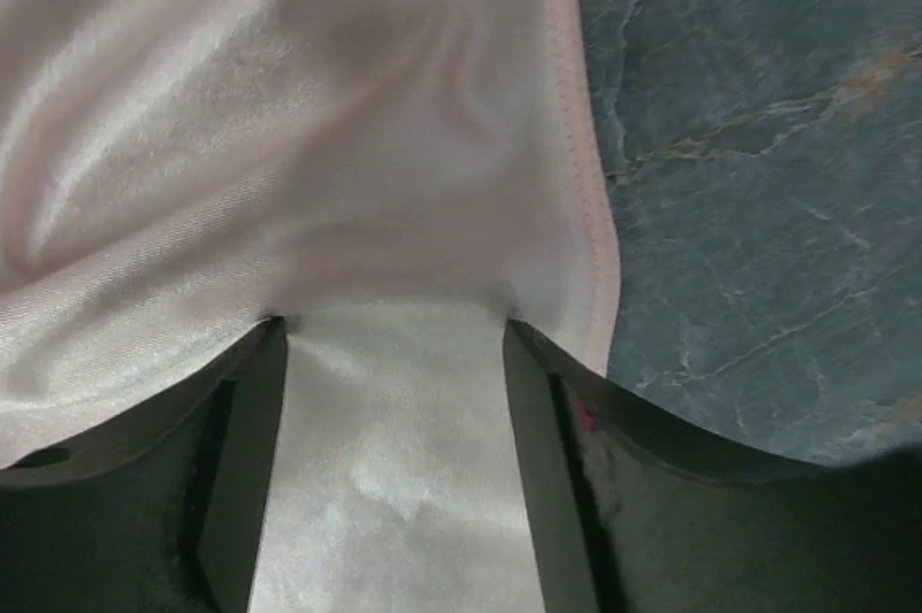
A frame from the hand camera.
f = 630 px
### Is the gripper going to be short of the cloth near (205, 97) even after moving 2 cm in the direction it points? Yes or no?
yes

### Is the cloth within 4 cm of the gripper's line of approach? Yes or no?
no

